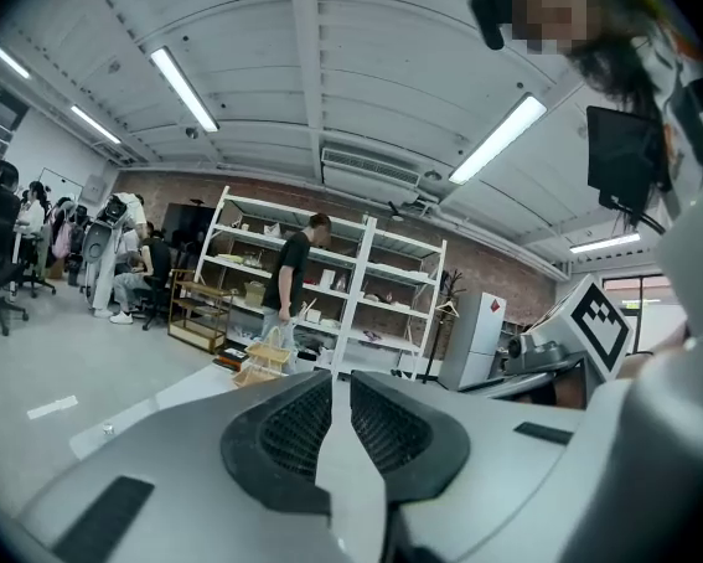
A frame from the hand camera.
depth check: the spot at (469, 141) vs the spot at (194, 225), which is farther
the spot at (194, 225)
the spot at (460, 344) or the spot at (268, 119) nearer to camera
the spot at (268, 119)
The spot at (391, 223) — depth?
286 cm
Calculate the distance from the spot at (391, 223) to the spot at (480, 194).
143 cm
does the spot at (480, 194) sit further than 100 cm away from the lens
Return a boolean.
true
What's the distance from my viewpoint to the spot at (388, 361)?
267 cm
